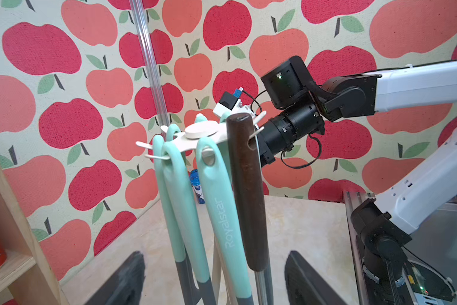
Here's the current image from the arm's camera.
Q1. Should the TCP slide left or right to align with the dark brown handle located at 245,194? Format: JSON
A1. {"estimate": "right"}

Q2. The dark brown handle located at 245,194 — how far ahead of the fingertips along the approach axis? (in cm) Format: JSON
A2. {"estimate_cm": 4.4}

